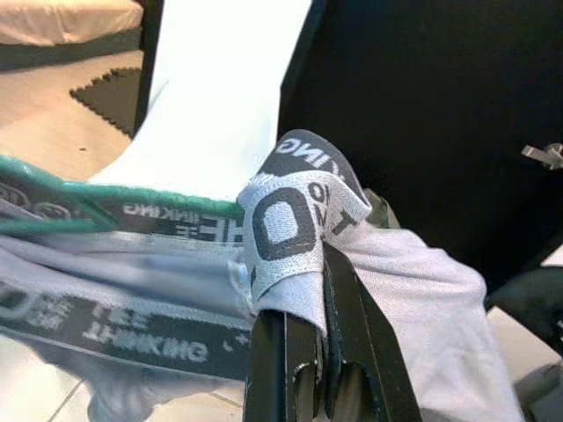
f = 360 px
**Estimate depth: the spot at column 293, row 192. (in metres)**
0.092

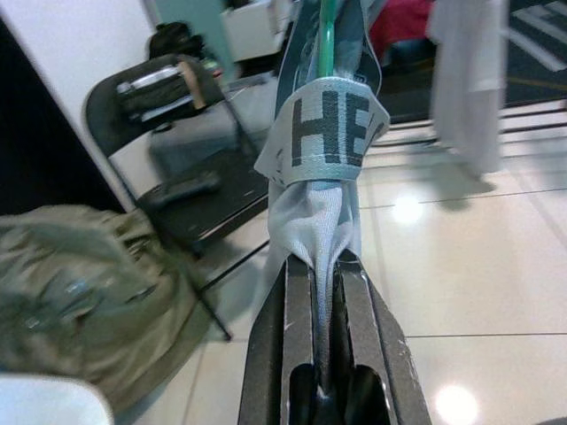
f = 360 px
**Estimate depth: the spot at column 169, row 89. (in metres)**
1.037

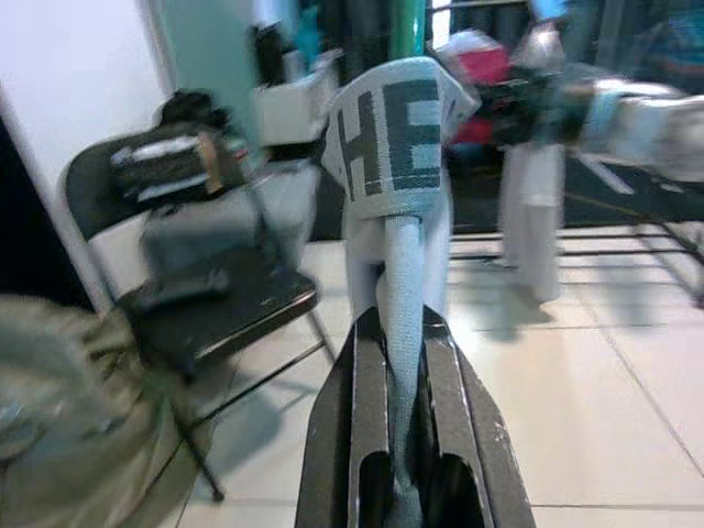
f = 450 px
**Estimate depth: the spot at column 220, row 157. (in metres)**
1.125

